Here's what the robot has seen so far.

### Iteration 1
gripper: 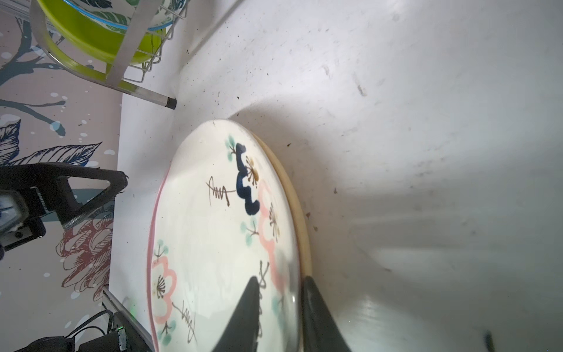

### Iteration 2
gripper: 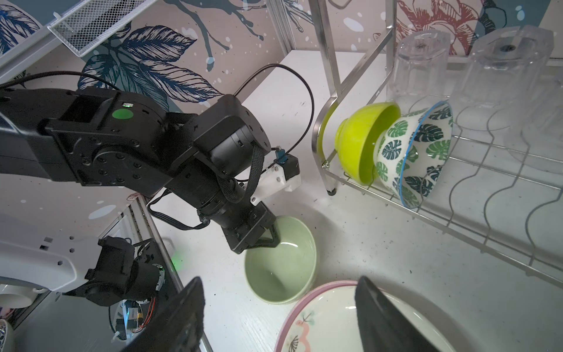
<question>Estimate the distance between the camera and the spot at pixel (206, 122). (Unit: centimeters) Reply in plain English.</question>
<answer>I'd estimate 19.5 centimetres.</answer>
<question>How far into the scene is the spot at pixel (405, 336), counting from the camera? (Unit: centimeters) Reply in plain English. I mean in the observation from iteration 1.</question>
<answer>It's 9.3 centimetres away.</answer>
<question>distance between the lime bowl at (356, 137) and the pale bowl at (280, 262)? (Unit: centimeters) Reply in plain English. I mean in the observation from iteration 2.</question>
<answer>22.0 centimetres or so.</answer>
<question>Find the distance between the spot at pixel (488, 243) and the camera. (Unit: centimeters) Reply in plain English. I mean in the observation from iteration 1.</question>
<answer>Looks like 7.7 centimetres.</answer>
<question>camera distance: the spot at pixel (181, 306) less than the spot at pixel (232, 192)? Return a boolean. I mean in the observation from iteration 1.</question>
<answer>False</answer>
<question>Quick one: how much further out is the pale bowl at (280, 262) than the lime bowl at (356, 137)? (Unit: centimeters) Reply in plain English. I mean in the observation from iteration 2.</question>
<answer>Estimated 8.2 centimetres.</answer>
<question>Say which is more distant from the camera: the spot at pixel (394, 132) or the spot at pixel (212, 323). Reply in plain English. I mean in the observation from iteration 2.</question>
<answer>It's the spot at pixel (212, 323).</answer>
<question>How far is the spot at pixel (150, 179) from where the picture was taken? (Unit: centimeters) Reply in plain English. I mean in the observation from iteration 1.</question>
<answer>It's 37.7 centimetres away.</answer>
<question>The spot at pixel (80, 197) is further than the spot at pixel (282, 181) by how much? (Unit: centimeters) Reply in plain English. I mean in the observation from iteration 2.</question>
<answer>The spot at pixel (80, 197) is farther by 25.0 centimetres.</answer>
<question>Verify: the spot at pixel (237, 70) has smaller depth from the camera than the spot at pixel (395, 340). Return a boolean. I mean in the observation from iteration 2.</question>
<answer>False</answer>
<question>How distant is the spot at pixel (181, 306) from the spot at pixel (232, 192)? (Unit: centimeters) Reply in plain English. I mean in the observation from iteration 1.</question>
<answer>Best guess: 12.0 centimetres.</answer>
